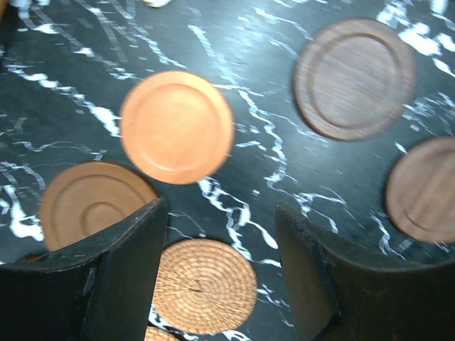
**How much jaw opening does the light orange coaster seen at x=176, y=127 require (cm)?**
About 9.0 centimetres across.

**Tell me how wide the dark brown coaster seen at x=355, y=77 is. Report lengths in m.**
I'd say 0.092 metres.

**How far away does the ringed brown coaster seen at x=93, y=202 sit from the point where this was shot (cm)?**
The camera is 23.4 centimetres from the ringed brown coaster seen at x=93, y=202.

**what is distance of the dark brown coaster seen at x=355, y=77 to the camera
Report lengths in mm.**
Looks like 209 millimetres.

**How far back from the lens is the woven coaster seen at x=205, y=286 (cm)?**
It's 25.0 centimetres away.

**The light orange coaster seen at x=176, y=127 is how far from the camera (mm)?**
About 221 millimetres from the camera.

